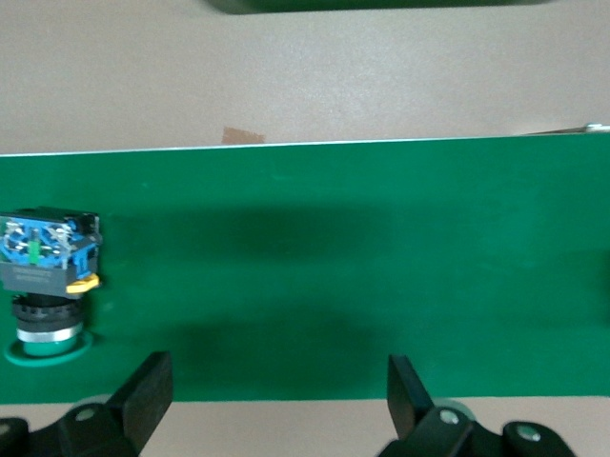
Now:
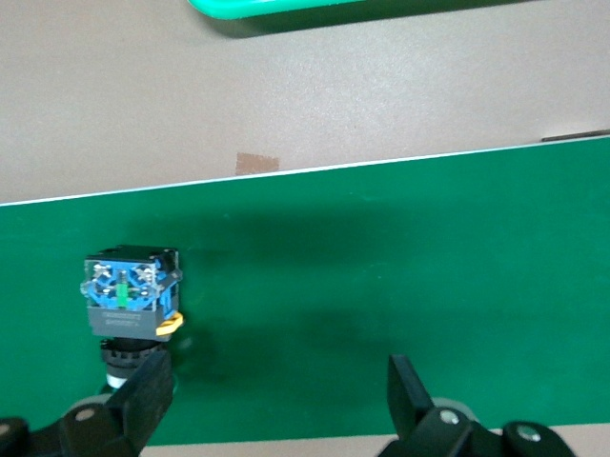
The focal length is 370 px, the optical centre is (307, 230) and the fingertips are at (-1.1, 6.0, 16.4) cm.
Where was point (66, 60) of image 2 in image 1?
[56, 19]
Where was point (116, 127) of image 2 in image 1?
[105, 91]
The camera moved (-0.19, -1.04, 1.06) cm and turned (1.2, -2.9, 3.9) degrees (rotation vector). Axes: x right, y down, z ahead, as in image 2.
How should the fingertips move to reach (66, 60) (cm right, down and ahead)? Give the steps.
In image 1: (56, 19)
Lens distortion: small
Corrected for the turn = (56, 19) rotated by (-1.2, 2.9, -3.9) degrees = (72, 52)
Parallax in y = 52 − 60 = -8 px, too small to triangulate
Depth by eye ≈ 24.7 cm
Right of the camera ≈ -16.3 cm
Down from the camera ≈ -11.5 cm
From the fingertips = (right, down, depth) − fingertips = (-16.3, -11.5, 24.7) − (-1.1, 6.0, 16.4) = (-15.2, -17.5, 8.3) cm
Between the fingers? no
